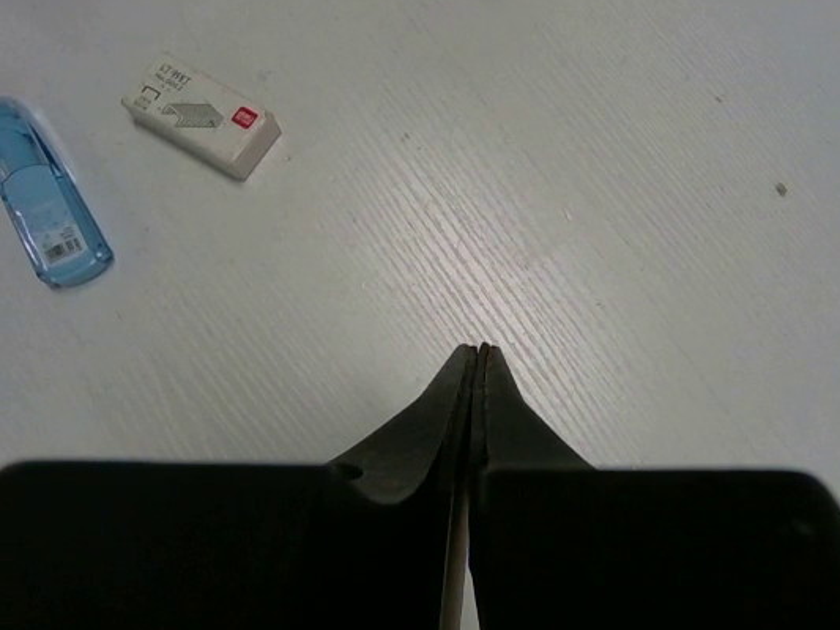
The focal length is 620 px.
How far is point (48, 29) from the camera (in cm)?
27.1
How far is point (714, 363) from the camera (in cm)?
28.8
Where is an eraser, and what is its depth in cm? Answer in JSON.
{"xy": [180, 103], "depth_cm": 25.8}
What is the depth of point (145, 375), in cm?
25.2
